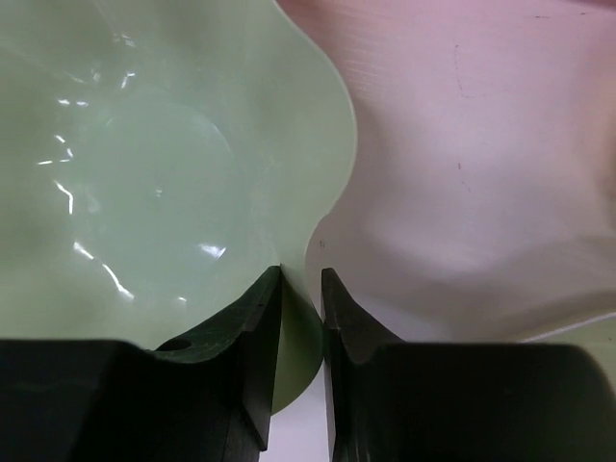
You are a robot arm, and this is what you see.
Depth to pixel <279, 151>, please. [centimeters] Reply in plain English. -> Roughly 18 cm.
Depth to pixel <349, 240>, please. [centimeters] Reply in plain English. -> Roughly 18 cm.
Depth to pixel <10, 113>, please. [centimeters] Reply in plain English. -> Roughly 18 cm.
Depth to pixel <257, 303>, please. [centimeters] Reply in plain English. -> Roughly 10 cm.
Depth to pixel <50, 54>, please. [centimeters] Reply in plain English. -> Roughly 18 cm.
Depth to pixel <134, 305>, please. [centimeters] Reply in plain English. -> Roughly 21 cm.
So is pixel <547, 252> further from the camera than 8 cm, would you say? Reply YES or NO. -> YES.
